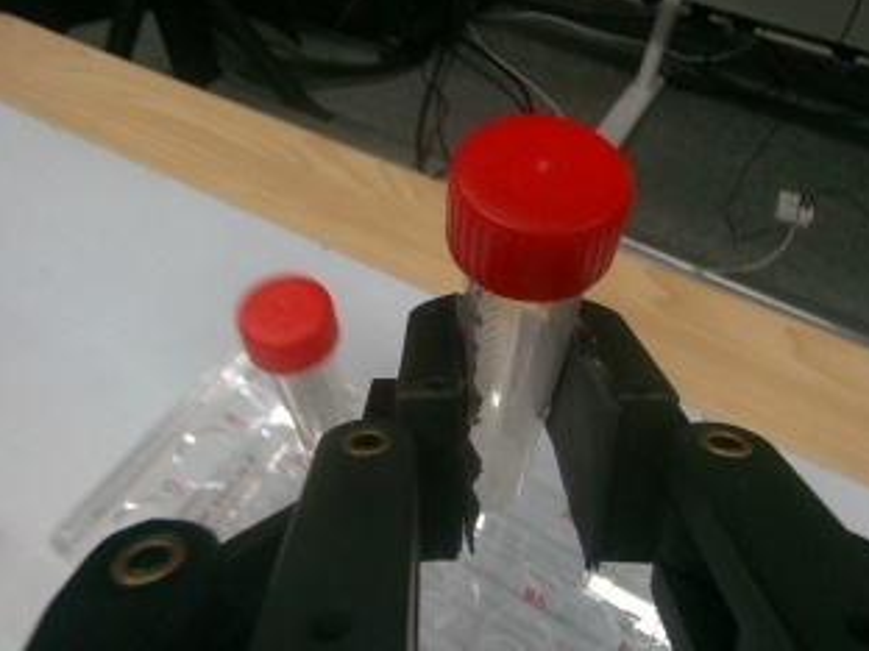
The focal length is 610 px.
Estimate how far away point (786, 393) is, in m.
0.299
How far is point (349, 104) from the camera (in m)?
1.474
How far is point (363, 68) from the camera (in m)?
1.500
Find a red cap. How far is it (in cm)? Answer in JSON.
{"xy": [538, 176], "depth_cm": 5.8}
